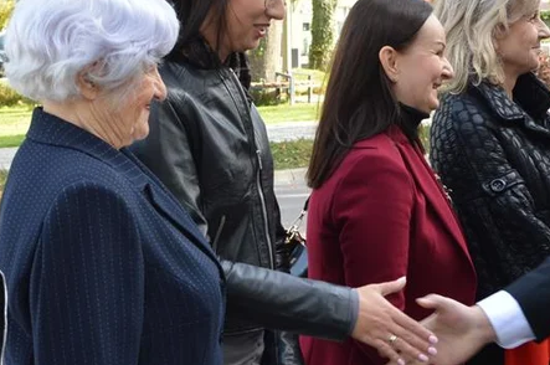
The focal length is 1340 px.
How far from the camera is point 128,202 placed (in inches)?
98.2

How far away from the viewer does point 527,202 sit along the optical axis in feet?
12.6

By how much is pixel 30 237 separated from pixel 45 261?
74 mm

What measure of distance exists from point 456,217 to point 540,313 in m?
0.51

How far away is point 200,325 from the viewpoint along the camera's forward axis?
8.60 ft

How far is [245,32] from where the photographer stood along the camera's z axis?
3459 mm

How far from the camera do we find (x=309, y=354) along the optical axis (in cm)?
373

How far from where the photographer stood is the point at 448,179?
12.8ft

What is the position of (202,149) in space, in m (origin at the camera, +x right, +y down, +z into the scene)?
(-0.17, -0.08, 3.25)

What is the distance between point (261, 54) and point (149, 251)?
30471mm

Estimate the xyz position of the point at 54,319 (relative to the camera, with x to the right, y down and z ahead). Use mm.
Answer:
(-403, 250, 2428)

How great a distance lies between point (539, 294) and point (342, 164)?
0.62 m

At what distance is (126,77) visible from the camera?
264 cm

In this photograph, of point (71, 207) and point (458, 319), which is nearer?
point (71, 207)

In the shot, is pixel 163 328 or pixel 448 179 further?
pixel 448 179

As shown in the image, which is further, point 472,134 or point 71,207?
point 472,134

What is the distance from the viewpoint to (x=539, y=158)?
393 cm

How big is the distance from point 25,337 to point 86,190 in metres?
0.33

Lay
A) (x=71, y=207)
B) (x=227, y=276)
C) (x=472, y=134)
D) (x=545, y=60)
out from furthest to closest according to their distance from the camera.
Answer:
(x=545, y=60), (x=472, y=134), (x=227, y=276), (x=71, y=207)

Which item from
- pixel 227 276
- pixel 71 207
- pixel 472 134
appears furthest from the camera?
pixel 472 134

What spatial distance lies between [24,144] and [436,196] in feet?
4.51

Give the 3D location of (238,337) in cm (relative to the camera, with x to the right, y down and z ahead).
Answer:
(-9, 39, 337)

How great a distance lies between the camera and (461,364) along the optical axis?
11.4 feet
